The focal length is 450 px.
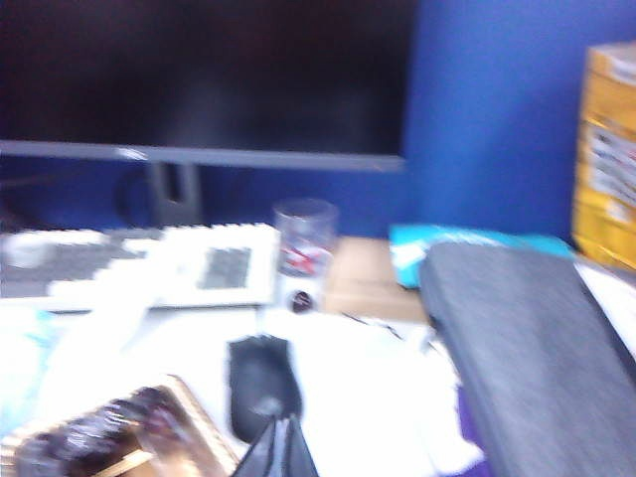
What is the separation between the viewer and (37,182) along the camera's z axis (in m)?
0.685

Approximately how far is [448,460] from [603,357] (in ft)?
0.432

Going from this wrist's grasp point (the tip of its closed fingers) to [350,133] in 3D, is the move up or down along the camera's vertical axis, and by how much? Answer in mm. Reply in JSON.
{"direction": "up", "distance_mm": 147}

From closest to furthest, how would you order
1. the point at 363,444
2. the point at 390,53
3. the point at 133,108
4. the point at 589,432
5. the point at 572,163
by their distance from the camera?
the point at 589,432
the point at 363,444
the point at 390,53
the point at 133,108
the point at 572,163

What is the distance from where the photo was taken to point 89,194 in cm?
70.8

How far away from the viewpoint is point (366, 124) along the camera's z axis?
0.471 meters

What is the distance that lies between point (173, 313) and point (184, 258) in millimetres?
70

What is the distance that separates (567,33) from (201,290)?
19.83 inches

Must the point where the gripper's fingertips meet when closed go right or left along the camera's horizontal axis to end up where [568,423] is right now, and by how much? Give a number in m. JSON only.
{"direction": "right", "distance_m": 0.155}

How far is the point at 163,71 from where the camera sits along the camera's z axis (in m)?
0.473

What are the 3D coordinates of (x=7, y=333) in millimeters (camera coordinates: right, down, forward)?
(-281, 86, 402)

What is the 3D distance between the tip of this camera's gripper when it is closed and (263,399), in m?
0.286

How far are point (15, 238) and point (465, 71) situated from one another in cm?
58.7

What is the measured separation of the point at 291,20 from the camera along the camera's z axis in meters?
0.435

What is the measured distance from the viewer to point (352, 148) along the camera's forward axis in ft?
1.590

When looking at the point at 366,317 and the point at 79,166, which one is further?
the point at 79,166

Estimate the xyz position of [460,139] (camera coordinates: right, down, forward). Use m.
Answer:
(0.176, -0.126, 0.584)

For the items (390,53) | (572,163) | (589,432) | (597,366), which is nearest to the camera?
(589,432)

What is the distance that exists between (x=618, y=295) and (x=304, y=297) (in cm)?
31.0

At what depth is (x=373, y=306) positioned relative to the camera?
0.512 meters

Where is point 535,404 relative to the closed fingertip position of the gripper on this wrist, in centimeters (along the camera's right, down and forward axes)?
(14.0, 6.7, 18.6)

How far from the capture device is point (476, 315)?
0.359 metres

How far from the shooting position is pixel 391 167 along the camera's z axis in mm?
489

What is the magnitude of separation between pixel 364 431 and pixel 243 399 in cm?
10.2

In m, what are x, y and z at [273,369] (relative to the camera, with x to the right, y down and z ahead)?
(-0.043, 0.114, 0.390)

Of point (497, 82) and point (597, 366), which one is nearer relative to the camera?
point (597, 366)

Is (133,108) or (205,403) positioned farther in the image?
(133,108)
